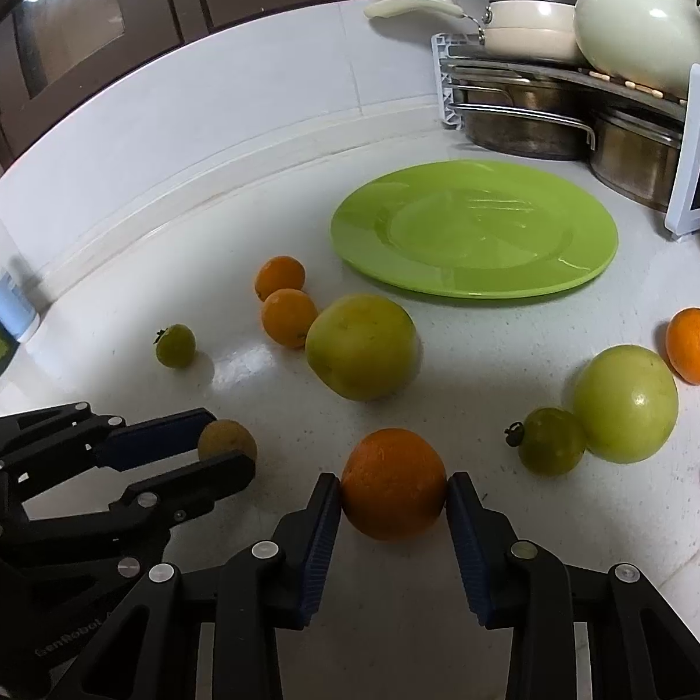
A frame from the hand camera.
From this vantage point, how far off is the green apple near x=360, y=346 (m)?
The depth is 0.14 metres.
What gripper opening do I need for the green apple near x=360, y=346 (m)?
Maybe 0.05 metres.
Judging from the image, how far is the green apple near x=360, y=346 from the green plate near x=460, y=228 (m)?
The distance is about 0.16 metres.
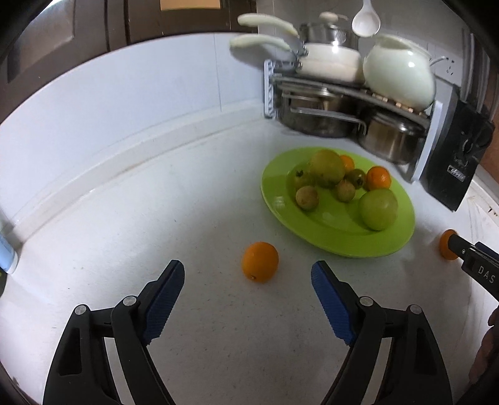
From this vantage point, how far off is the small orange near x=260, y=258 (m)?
The depth is 0.15 metres.
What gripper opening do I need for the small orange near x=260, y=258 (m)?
Maybe 0.03 metres.
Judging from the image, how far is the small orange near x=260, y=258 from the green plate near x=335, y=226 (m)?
The distance is about 0.10 metres.
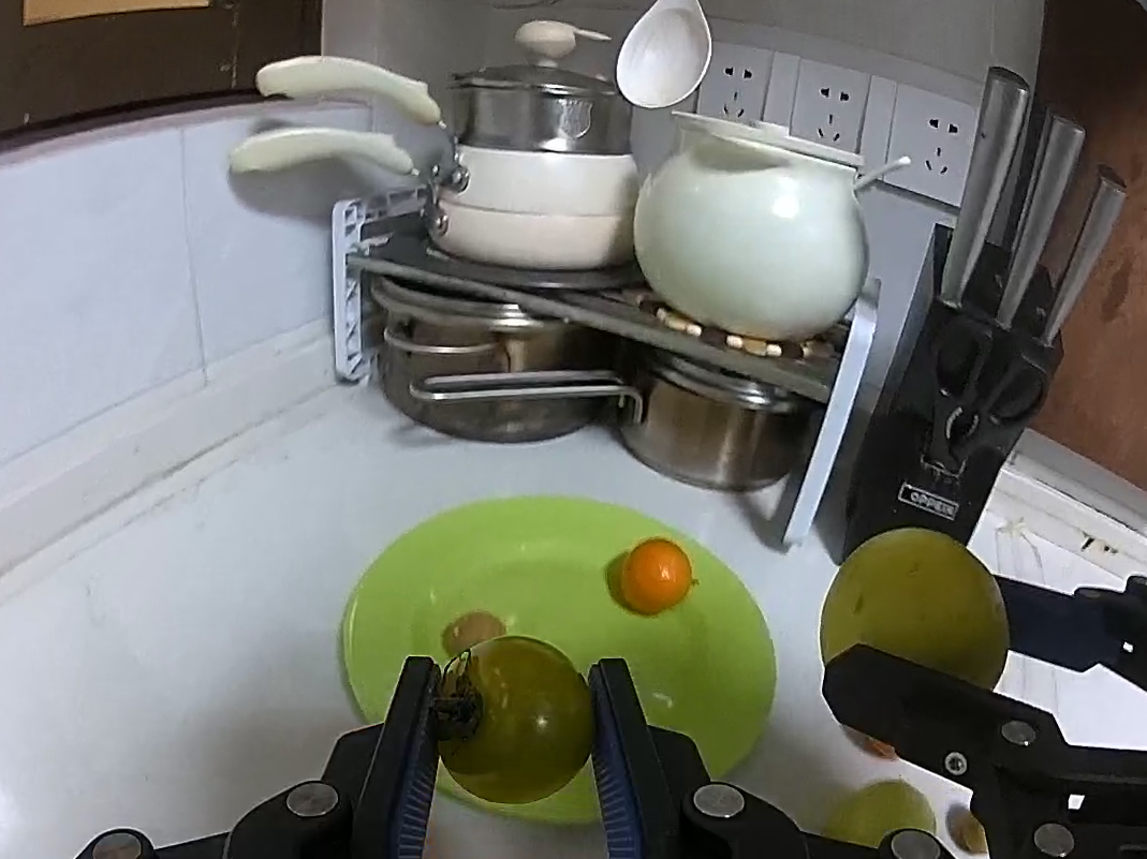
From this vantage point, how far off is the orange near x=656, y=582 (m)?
The depth is 0.34 metres.
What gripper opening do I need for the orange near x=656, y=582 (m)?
Maybe 0.04 metres.
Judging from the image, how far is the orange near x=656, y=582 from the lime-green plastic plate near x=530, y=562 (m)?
The distance is about 0.08 metres.
